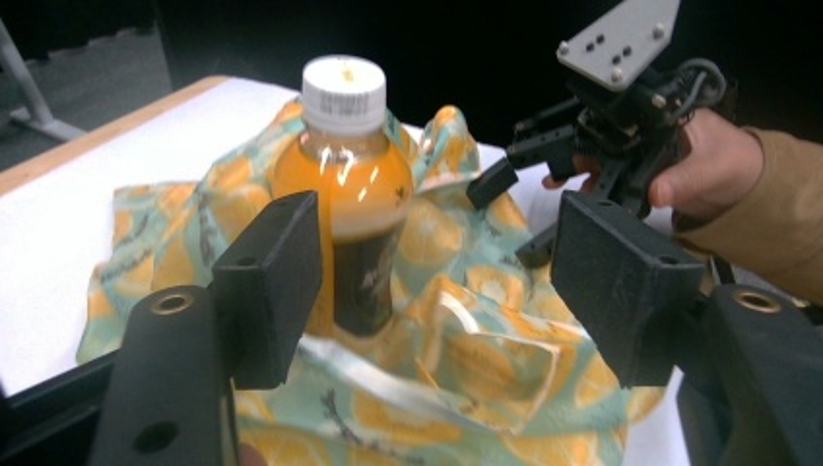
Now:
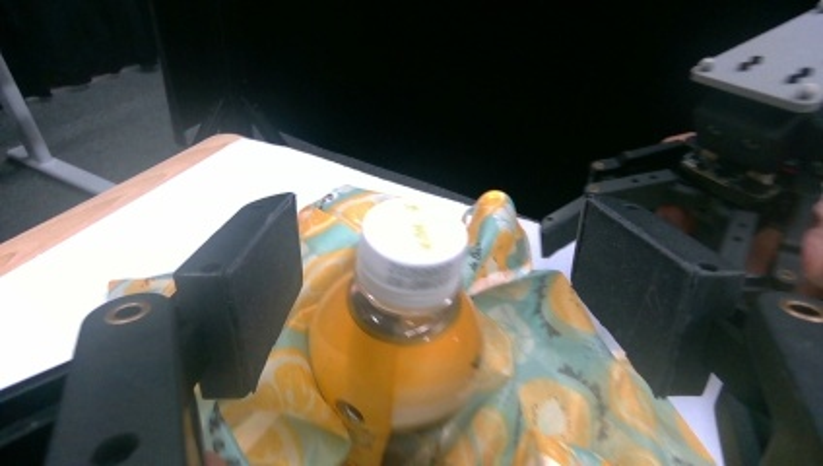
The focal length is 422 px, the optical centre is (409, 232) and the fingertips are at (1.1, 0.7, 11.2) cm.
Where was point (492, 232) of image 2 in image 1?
[444, 137]
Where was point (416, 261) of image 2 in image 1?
[341, 90]
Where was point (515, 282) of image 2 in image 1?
[464, 183]
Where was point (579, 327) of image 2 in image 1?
[515, 225]
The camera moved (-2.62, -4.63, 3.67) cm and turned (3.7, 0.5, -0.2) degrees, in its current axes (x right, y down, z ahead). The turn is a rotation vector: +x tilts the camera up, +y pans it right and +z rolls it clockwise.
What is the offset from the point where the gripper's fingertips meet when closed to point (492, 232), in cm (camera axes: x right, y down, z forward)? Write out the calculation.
Match in image 1: (444, 137)
Lens distortion: small
With the camera's turn undone = (444, 137) rotated by (-3.7, -0.5, 0.2) degrees = (440, 165)
Parallax in y = 165 - 232 = -67 px
Pixels from centre = 165 - 232 = -67 px
Depth = (focal length * move down - pixels from centre * move ahead) / parallax = (422 * (-4.63) - (-67) * 3.67) / (-67) = (-1953.86 - (-245.89)) / (-67) = -1707.97 / (-67) = 25.5 cm
Right of the camera = (x - centre x) * depth / focal length = (492 - 409) * 25.5 / 422 = 5.0 cm
Down from the camera = (y - centre y) * depth / focal length = (232 - 232) * 25.5 / 422 = 0.0 cm
From the fingertips = (right, down, depth) - fingertips = (5.0, 0.0, 25.5) - (1.1, 0.7, 11.2) = (3.9, -0.7, 14.3) cm
If I closed now, would that point be between the fingertips? no
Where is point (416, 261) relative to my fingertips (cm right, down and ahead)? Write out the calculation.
Match in image 1: (341, 90)
Lens distortion: small
With the camera's turn undone = (341, 90) rotated by (-3.7, -0.5, 0.2) degrees = (339, 119)
Parallax in y = 119 - 261 = -142 px
Pixels from centre = 119 - 232 = -113 px
Depth = (focal length * move down - pixels from centre * move ahead) / parallax = (422 * (-4.63) - (-113) * 3.67) / (-142) = (-1953.86 - (-414.71)) / (-142) = -1539.15 / (-142) = 10.8 cm
Right of the camera = (x - centre x) * depth / focal length = (416 - 409) * 10.8 / 422 = 0.2 cm
Down from the camera = (y - centre y) * depth / focal length = (261 - 232) * 10.8 / 422 = 0.7 cm
From the fingertips = (right, down, depth) - fingertips = (0.2, 0.7, 10.8) - (1.1, 0.7, 11.2) = (-0.9, 0.0, -0.4) cm
If I closed now, would that point be between the fingertips? yes
